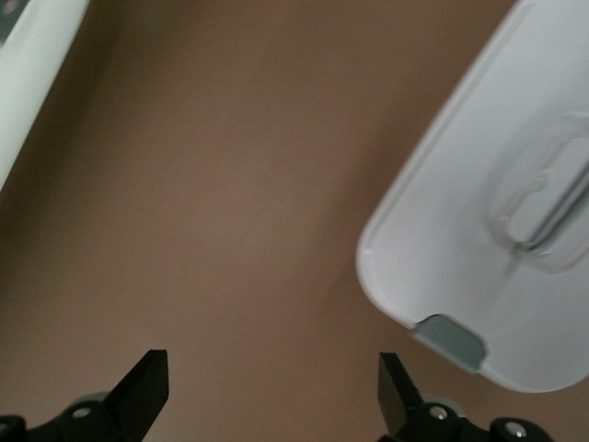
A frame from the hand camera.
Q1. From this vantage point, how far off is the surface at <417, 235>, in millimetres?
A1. Looks like 306 mm.

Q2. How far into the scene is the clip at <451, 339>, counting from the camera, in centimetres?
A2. It's about 31 cm away.

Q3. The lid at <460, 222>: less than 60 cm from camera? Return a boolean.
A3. true

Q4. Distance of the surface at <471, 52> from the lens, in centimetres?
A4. The depth is 28 cm.

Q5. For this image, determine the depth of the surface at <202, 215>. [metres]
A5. 0.34 m, roughly.

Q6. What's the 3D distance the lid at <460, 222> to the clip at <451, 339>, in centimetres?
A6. Best guess: 10 cm.

